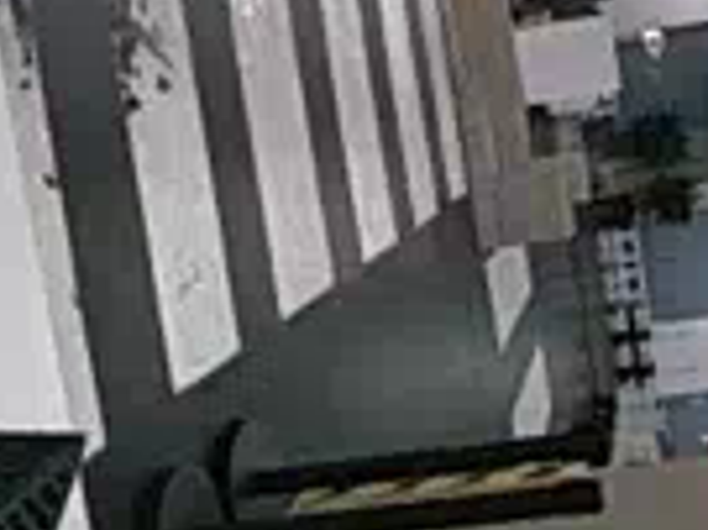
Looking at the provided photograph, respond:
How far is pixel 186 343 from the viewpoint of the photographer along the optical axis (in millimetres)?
2660

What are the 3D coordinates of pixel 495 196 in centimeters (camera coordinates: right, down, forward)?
(85.0, -40.7, 671.6)

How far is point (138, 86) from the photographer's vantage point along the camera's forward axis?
100.83 inches

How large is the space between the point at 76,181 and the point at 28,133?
7.16 inches

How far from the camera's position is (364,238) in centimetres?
420.0

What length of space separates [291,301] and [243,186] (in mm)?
430

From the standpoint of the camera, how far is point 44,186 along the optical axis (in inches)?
84.64

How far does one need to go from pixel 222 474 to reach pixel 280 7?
60.09 inches

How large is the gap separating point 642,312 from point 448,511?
40.528 feet

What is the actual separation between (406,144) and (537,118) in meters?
4.509

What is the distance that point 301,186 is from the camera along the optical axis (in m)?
3.558

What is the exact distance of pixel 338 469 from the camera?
278.8 cm

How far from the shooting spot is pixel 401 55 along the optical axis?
5.203 m

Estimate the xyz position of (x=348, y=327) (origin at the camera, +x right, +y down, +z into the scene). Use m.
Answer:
(-0.006, 0.203, 3.880)

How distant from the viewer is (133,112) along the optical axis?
8.293 ft

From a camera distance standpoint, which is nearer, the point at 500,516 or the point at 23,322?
the point at 23,322

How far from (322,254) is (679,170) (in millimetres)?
11039

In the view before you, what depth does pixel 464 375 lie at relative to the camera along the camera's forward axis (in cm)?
563.4

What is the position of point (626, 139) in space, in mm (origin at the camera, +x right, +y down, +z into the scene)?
(3454, -1583, 14047)
